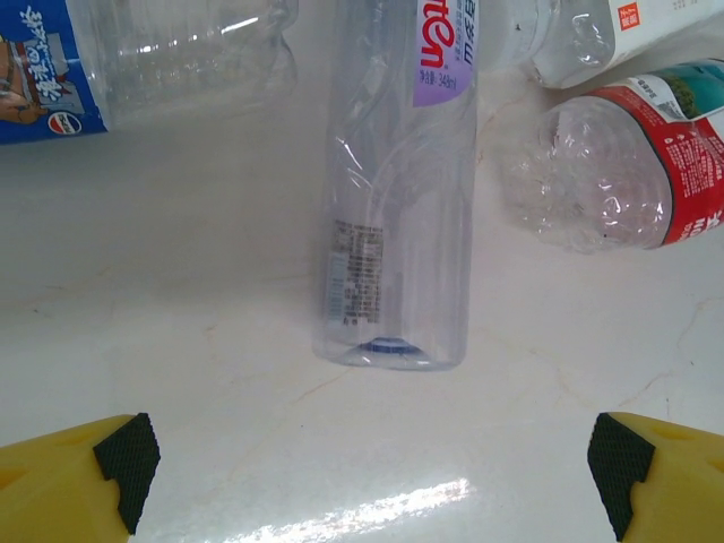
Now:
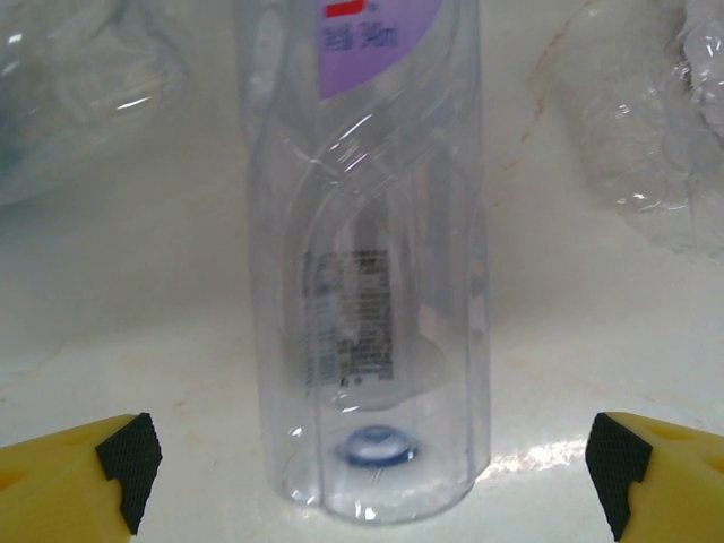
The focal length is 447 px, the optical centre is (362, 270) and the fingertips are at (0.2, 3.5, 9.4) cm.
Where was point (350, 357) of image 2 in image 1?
[351, 302]
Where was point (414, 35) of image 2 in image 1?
[462, 87]
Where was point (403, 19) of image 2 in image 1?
[458, 77]
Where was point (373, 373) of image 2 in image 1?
[365, 317]
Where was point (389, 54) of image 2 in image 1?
[451, 93]
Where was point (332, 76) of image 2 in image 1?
[421, 96]
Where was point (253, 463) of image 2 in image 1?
[265, 382]
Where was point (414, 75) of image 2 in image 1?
[459, 107]
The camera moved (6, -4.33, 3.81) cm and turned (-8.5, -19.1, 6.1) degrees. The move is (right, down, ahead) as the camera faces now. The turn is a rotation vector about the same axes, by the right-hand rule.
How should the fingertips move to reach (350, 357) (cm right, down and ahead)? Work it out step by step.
In image 1: (351, 302)
Lens distortion: small
Without the rotation = (351, 302) rotated by (8.5, 19.1, -6.1) degrees = (505, 228)
Shift in x = 505 − 350 = 155 px
Pixels from centre = 505 − 362 = 143 px
Depth = (focal length × move right − pixels from centre × move ahead) / shift = (447 × 6 − 143 × 3.81) / 155 = (2682 − 544.83) / 155 = 2137.17 / 155 = 13.8 cm
Right of the camera = (x − centre x) × depth / focal length = (350 − 362) × 13.8 / 447 = -0.4 cm
Down from the camera = (y − centre y) × depth / focal length = (357 − 270) × 13.8 / 447 = 2.7 cm
From the fingertips = (right, down, depth) − fingertips = (-0.4, 2.7, 13.8) − (0.2, 3.5, 9.4) = (-0.6, -0.8, 4.4) cm
Between the fingers? no
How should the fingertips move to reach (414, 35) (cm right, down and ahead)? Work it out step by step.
In image 1: (462, 87)
Lens distortion: small
Without the rotation = (462, 87) rotated by (8.5, 19.1, -6.1) degrees = (625, -53)
Shift in x = 625 − 414 = 211 px
Pixels from centre = 625 − 362 = 263 px
Depth = (focal length × move right − pixels from centre × move ahead) / shift = (447 × 6 − 263 × 3.81) / 211 = (2682 − 1002.03) / 211 = 1679.97 / 211 = 8.0 cm
Right of the camera = (x − centre x) × depth / focal length = (414 − 362) × 8.0 / 447 = 0.9 cm
Down from the camera = (y − centre y) × depth / focal length = (35 − 270) × 8.0 / 447 = -4.2 cm
From the fingertips = (right, down, depth) − fingertips = (0.9, -4.2, 8.0) − (0.2, 3.5, 9.4) = (0.7, -7.7, -1.4) cm
Between the fingers? no
